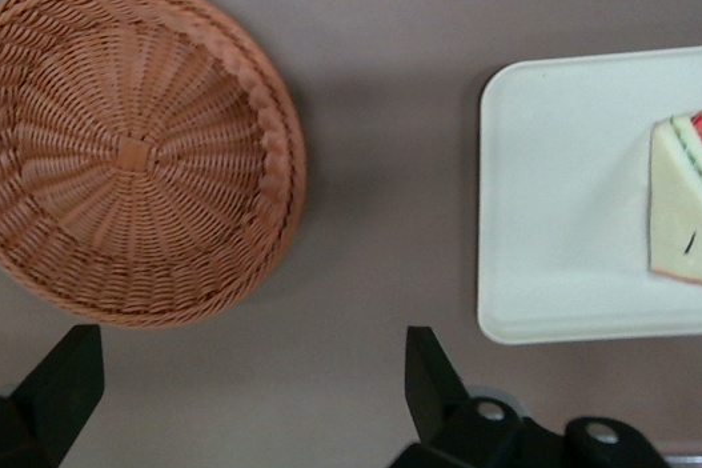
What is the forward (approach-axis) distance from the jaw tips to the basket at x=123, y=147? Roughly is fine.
29 centimeters
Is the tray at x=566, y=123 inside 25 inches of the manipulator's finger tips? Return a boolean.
true
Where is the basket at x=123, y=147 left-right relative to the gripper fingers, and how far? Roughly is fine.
14 centimeters left
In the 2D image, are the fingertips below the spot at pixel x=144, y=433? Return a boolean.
false
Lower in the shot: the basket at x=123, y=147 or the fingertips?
the fingertips
